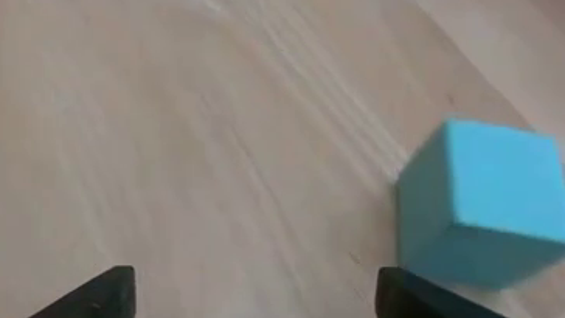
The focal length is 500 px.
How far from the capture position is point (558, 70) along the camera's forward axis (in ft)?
0.657

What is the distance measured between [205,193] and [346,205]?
0.040m

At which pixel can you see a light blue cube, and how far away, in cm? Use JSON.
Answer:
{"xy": [485, 203], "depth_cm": 12.0}

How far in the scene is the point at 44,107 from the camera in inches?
5.57

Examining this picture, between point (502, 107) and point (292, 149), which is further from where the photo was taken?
point (502, 107)

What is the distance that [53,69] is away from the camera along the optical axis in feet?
0.493

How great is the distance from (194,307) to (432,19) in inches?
5.62

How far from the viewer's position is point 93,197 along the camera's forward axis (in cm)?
12.9

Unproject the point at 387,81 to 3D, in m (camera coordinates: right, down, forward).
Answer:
(0.034, -0.026, 0.178)

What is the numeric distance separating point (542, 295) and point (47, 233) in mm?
133

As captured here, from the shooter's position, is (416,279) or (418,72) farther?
(418,72)

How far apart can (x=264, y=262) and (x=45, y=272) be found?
55 millimetres

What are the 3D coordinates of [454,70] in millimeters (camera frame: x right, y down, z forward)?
(58, -30, 188)

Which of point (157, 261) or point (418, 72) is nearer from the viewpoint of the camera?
point (157, 261)

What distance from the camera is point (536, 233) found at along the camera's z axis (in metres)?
0.119

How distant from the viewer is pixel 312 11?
190 millimetres

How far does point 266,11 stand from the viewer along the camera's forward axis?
0.185 m

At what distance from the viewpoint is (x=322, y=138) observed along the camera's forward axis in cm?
15.8
